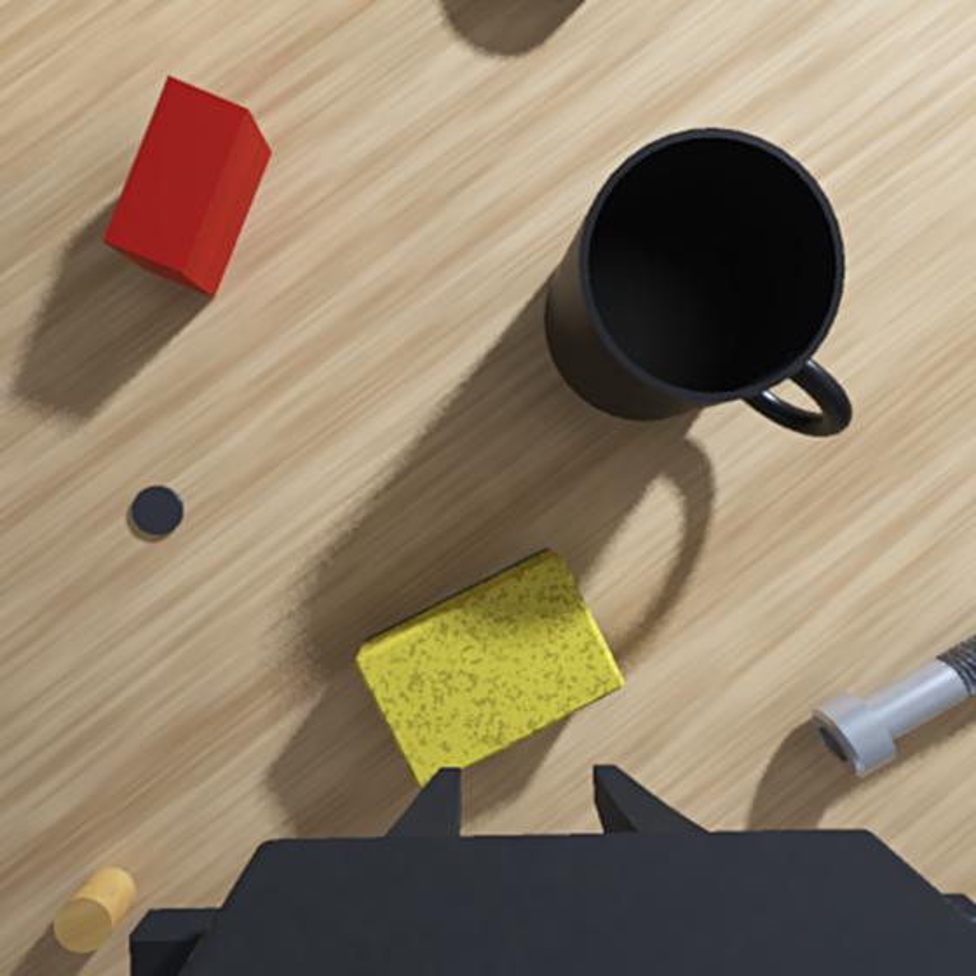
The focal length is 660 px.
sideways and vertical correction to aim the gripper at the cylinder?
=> 164 millimetres left, 103 millimetres down.
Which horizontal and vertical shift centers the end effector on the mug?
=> 88 millimetres right, 155 millimetres up.
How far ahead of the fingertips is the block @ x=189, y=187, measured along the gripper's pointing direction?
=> 100 millimetres.
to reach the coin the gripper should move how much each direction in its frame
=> 147 millimetres left, 57 millimetres up, 133 millimetres forward.
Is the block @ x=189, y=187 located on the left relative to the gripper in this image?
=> Yes.
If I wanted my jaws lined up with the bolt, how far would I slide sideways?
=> 165 millimetres right.
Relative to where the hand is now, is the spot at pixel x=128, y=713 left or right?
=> Left.
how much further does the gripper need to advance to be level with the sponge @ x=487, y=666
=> 113 millimetres.
